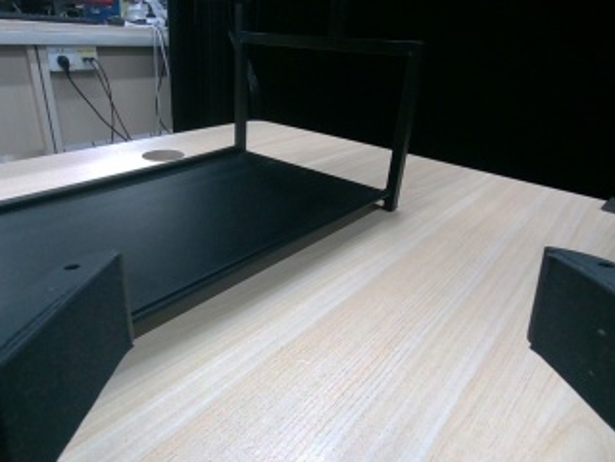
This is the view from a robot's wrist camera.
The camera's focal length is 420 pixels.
Looking through the camera, point (x=496, y=439) is about 17.9 cm away.
Point (x=164, y=128) sits 185.6 cm from the camera.
From the camera's viewpoint, the farther of point (x=158, y=51) and point (x=346, y=218) is point (x=158, y=51).
